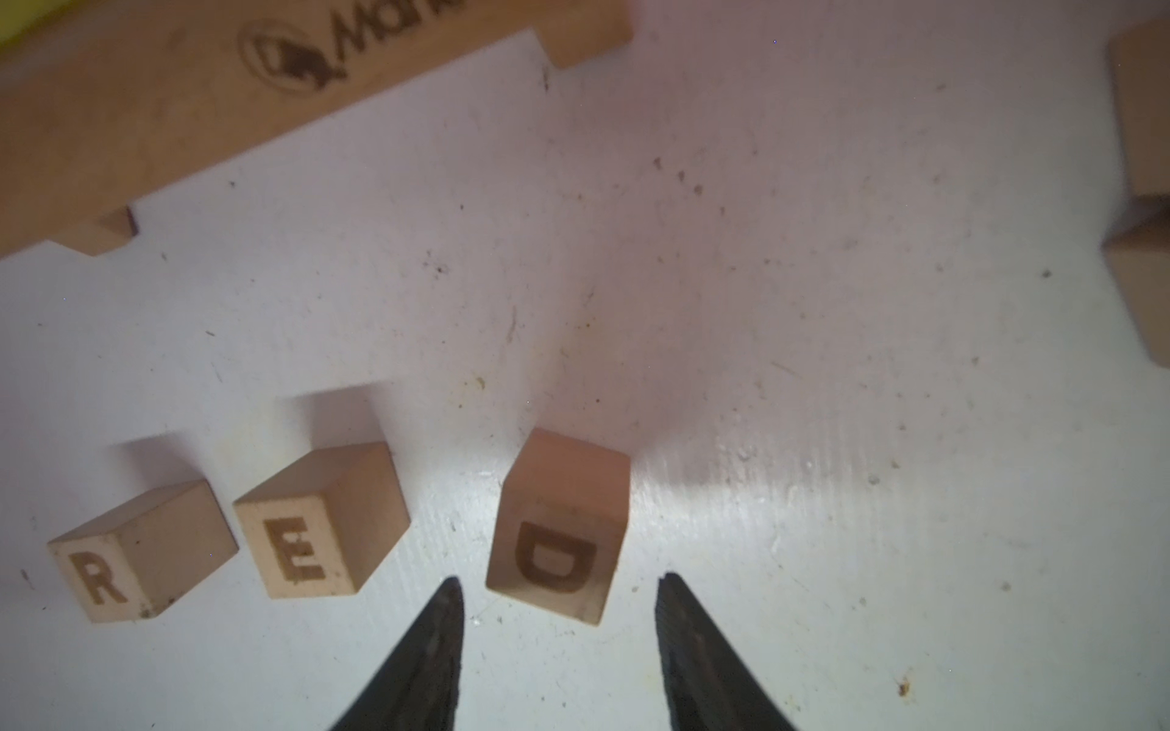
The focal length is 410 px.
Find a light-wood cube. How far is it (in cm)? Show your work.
Position in the image: (562, 516)
Opposite edges: (499, 506), (621, 542)
Span in the image = √((621 − 499)² + (542 − 506)²) = 127 px
Actual span ≈ 2.9 cm
Distance from the camera = focal length × actual span ÷ span in the image = 410 × 2.9 ÷ 127 = 9.4 cm
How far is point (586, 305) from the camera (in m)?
0.111
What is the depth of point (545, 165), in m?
0.104
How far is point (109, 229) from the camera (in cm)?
12.5
